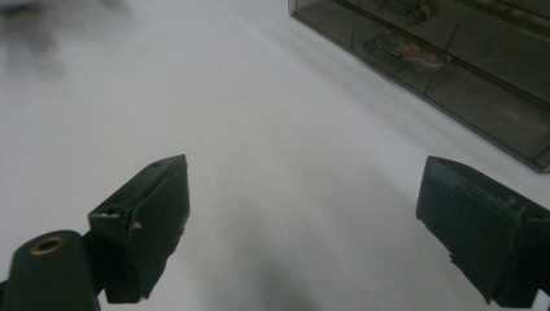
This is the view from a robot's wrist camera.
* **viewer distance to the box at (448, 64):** 6.8in
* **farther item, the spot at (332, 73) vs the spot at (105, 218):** the spot at (332, 73)
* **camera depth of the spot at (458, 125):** 7.1in
